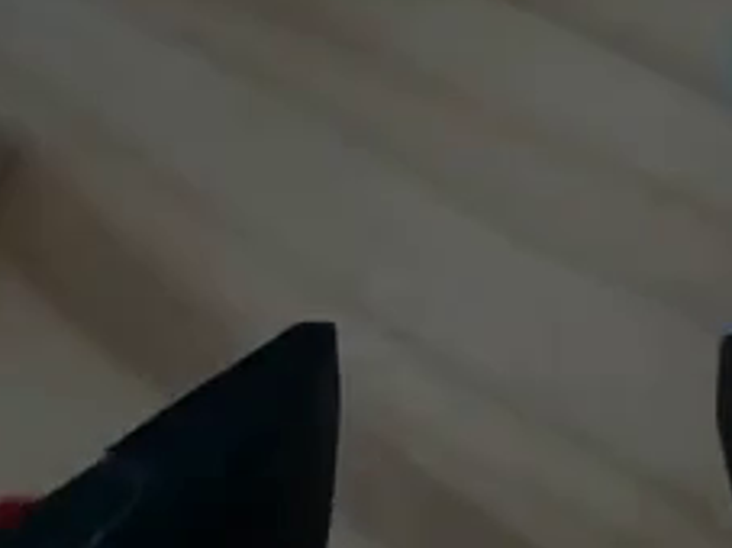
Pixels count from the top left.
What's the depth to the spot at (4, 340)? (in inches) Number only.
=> 12.8
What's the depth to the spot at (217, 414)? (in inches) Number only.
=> 3.3
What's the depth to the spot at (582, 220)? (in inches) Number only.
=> 10.3
